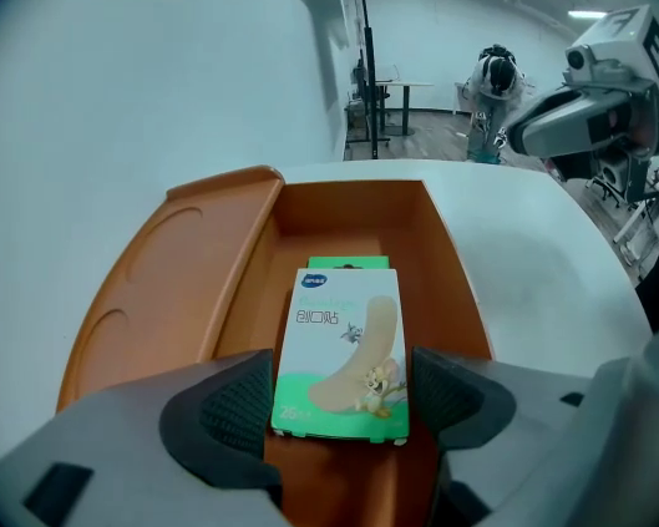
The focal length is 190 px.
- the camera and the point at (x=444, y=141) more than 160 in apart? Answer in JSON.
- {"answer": false}
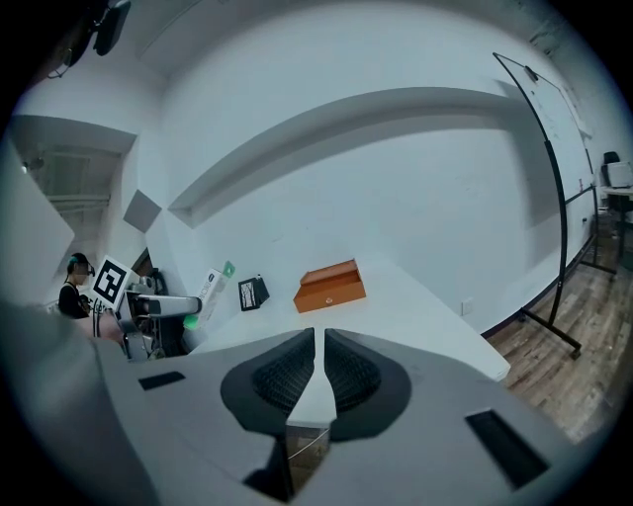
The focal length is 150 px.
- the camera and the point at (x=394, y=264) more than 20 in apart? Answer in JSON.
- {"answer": true}
